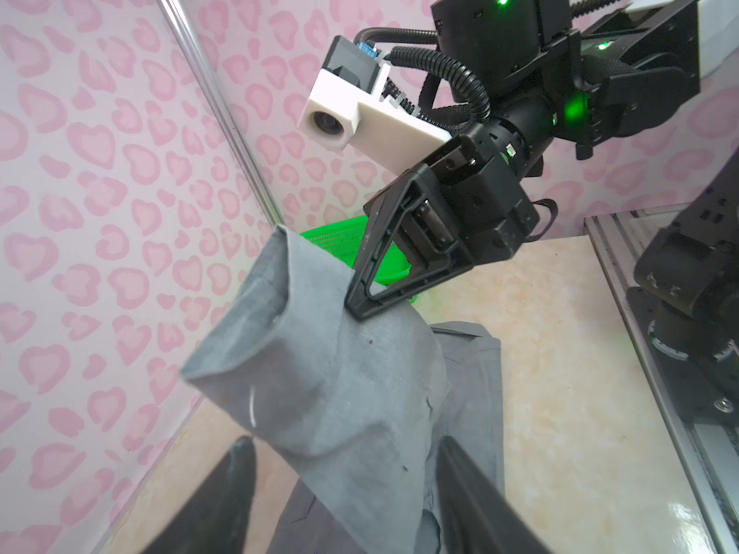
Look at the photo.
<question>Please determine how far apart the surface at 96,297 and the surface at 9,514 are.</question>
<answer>The Euclidean distance from the surface at 96,297 to the surface at 9,514 measures 28.7 centimeters.</answer>
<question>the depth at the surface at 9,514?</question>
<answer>The distance from the camera to the surface at 9,514 comes out to 37.1 centimeters.</answer>
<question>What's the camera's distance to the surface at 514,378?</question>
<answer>The camera sees the surface at 514,378 at a depth of 45.5 centimeters.</answer>
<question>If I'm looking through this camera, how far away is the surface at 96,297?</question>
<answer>The distance from the camera to the surface at 96,297 comes out to 48.1 centimeters.</answer>
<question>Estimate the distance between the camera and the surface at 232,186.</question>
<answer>In camera coordinates, the surface at 232,186 has a depth of 75.6 centimeters.</answer>
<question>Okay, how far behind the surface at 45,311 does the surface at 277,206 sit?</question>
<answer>Subtracting the depth of the surface at 45,311 from that of the surface at 277,206 gives 45.1 centimeters.</answer>
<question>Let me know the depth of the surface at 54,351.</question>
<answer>In this image, the depth of the surface at 54,351 is roughly 42.7 centimeters.</answer>
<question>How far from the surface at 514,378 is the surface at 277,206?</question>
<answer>The surface at 277,206 and the surface at 514,378 are 70.5 centimeters apart.</answer>
